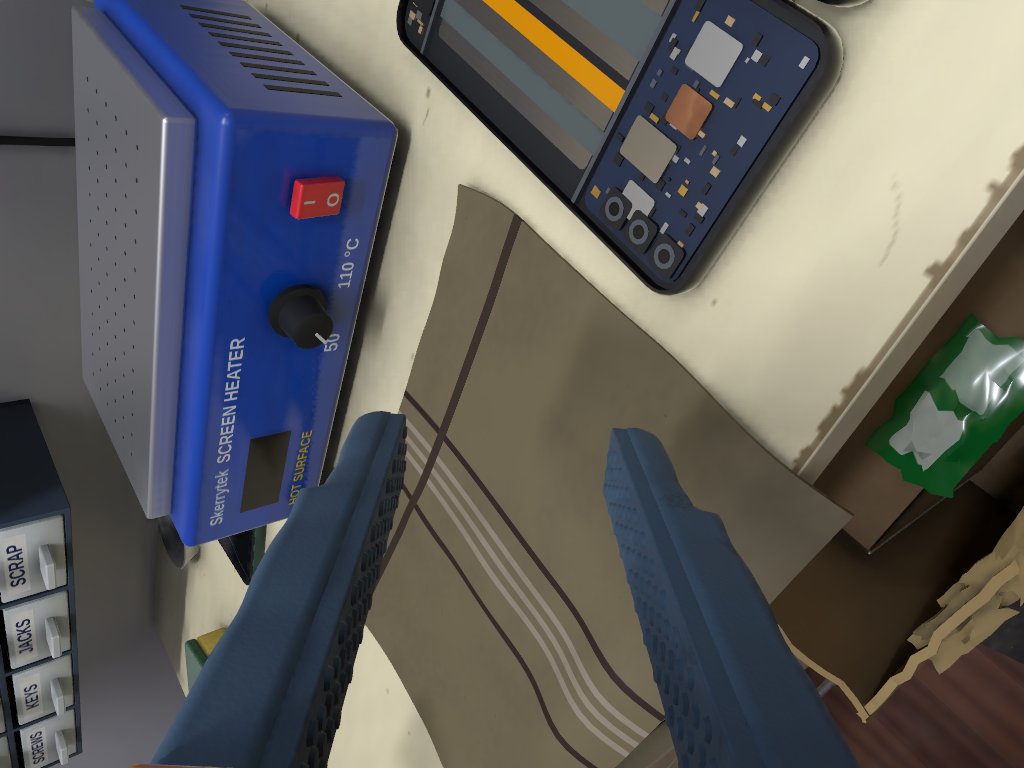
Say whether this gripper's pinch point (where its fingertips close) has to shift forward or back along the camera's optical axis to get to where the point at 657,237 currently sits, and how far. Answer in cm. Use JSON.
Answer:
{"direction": "forward", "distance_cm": 3.1}

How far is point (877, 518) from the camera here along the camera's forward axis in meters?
0.609

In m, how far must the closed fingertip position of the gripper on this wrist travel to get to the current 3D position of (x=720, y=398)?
0.068

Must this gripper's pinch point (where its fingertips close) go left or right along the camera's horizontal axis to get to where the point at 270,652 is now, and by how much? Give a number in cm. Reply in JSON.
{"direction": "left", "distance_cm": 2.8}

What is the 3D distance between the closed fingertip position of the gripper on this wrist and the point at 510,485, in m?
0.108

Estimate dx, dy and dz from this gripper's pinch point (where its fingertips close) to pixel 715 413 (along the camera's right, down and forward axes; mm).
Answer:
(57, -8, 30)

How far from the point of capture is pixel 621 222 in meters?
0.205

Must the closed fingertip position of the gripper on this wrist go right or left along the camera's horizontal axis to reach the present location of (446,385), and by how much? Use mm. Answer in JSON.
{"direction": "left", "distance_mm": 25}

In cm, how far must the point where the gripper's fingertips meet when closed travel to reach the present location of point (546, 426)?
8.6

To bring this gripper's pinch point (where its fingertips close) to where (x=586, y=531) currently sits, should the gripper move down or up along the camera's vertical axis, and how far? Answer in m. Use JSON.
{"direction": "down", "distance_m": 0.034}

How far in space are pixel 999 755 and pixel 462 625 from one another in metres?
0.874

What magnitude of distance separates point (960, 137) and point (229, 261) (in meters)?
0.230

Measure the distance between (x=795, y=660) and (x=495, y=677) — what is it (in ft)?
0.752

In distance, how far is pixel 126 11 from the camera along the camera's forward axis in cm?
28.8

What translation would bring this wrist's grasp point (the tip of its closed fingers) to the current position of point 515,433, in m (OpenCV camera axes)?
(0.003, 0.002, 0.099)

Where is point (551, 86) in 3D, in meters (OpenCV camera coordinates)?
(0.012, -0.090, 0.219)

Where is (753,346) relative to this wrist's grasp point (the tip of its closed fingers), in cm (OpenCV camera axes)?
(6.4, -2.6, 2.1)

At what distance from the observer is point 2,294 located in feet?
1.553

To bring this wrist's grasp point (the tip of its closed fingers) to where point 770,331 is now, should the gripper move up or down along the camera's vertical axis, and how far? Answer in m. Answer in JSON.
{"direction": "up", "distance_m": 0.030}

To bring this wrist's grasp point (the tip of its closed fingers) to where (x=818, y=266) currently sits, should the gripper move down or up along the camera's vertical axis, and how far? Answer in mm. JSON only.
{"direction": "up", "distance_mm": 44}
